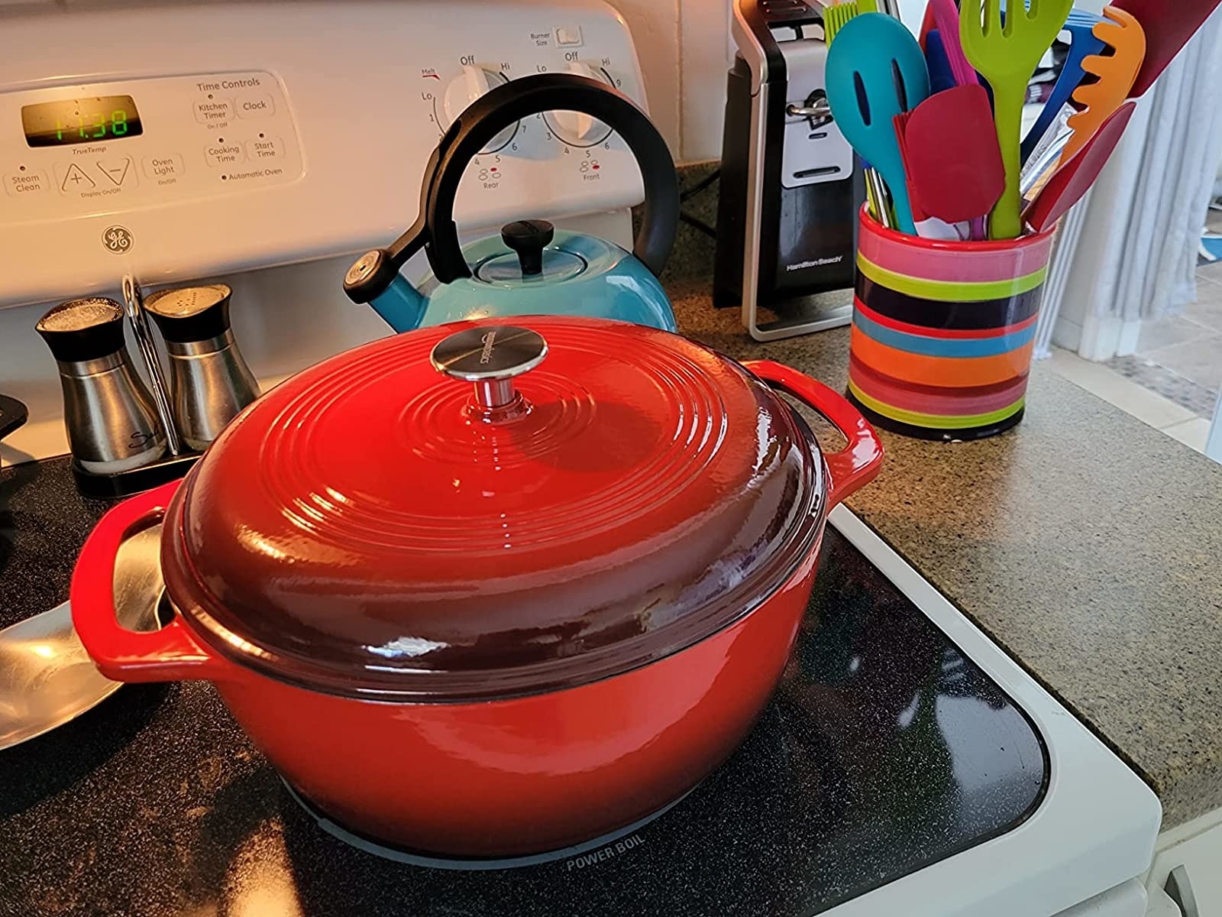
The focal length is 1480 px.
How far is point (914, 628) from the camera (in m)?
0.883
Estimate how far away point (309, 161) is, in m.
1.094
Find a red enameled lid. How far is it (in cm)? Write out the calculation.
Position in the image: (495, 513)
Edge pixels: (163, 556), (822, 468)
Span in the image = √((822 − 163)² + (556 − 468)²) = 665 px
Physical span ≈ 32.3 cm
Distance from the camera = focal length × physical span / span in the image = 1480 × 32.3 / 665 = 71.9 cm
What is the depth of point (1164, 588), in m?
0.905
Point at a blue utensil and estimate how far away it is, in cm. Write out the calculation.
Position in the image: (877, 95)
Edge pixels: (868, 12), (902, 230)
Span in the image = √((902 − 868)² + (230 − 12)²) = 221 px
Physical span ≈ 14.5 cm
Distance from the camera = focal length × physical span / span in the image = 1480 × 14.5 / 221 = 97.1 cm
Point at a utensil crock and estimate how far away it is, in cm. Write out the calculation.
Position in the image: (944, 330)
Edge pixels: (922, 438), (965, 242)
Span in the image = √((965 − 922)² + (438 − 242)²) = 201 px
Physical span ≈ 13.8 cm
Distance from the camera = focal length × physical span / span in the image = 1480 × 13.8 / 201 = 101.6 cm
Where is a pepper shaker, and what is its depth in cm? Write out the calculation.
Position in the image: (101, 388)
Edge pixels: (71, 299), (128, 470)
Span in the image = √((128 − 71)² + (470 − 299)²) = 180 px
Physical span ≈ 12.4 cm
Distance from the camera = focal length × physical span / span in the image = 1480 × 12.4 / 180 = 102.0 cm
